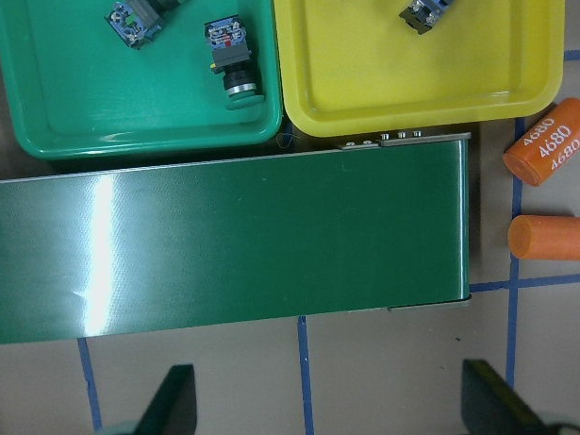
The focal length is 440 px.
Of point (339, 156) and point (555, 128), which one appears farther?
point (555, 128)

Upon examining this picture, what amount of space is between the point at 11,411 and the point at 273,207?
403 millimetres

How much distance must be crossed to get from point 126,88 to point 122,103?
0.050 ft

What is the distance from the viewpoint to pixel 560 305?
0.493 metres

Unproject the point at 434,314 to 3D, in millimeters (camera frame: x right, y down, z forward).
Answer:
(161, 109, 490)

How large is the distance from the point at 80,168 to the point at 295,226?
22.8cm

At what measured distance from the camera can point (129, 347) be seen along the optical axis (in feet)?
1.604

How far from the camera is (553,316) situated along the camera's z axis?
496 millimetres

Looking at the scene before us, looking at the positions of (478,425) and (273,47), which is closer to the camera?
(478,425)

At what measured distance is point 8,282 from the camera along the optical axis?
0.392 metres

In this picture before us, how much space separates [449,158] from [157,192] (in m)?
0.255

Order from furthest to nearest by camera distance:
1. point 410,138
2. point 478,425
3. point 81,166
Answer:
1. point 81,166
2. point 410,138
3. point 478,425

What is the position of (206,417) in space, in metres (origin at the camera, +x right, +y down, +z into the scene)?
(-0.098, 0.233, 0.512)

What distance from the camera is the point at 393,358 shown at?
1.644 ft

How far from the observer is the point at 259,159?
376 millimetres

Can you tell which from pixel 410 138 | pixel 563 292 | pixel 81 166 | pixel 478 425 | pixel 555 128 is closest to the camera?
pixel 478 425

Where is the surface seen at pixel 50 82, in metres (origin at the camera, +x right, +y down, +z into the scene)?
(-0.231, -0.130, 0.423)

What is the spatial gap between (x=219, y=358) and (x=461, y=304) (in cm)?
26.6

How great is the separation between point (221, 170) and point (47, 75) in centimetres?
20.4

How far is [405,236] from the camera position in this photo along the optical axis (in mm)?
394

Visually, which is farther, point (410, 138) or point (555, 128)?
point (555, 128)

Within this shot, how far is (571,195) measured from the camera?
0.465 meters

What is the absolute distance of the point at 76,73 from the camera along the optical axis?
1.385 feet
